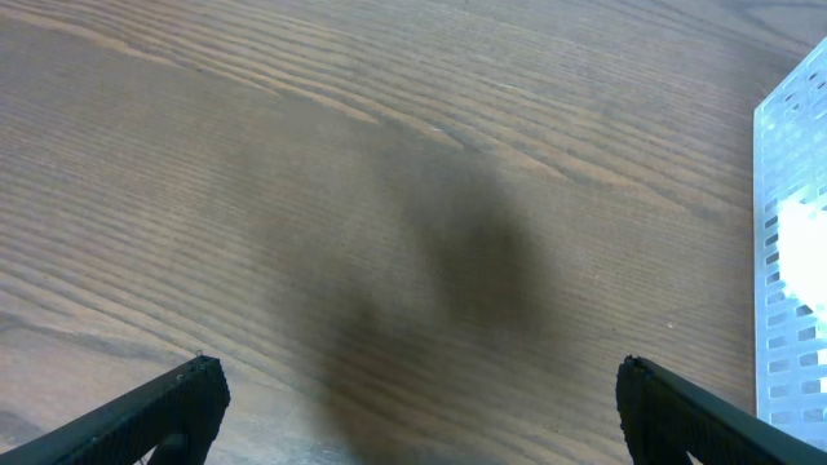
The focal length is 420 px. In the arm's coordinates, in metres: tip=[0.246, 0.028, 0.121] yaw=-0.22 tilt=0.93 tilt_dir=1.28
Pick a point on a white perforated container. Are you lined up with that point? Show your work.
White perforated container: at (791, 115)
Going straight down, the gripper lands at: (390, 416)
Offset right in the picture ≈ 0.260 m
Offset up in the picture ≈ 0.184 m
Picture right, in the arm's axes = (cos(yaw), sin(yaw)) = (cos(-0.22), sin(-0.22)) = (0.976, -0.218)
Picture up, in the arm's axes = (-sin(yaw), cos(yaw)) = (0.218, 0.976)
Move = offset right × picture right + offset up × picture up = 0.260 × (0.976, -0.218) + 0.184 × (0.218, 0.976) = (0.294, 0.123) m
New position = tip + move = (0.246, 0.028) + (0.294, 0.123) = (0.540, 0.151) m
Distance to move = √(0.294² + 0.123²) = 0.319 m
Lined up (within 0.02 m)? 0.319 ≥ 0.02, so no
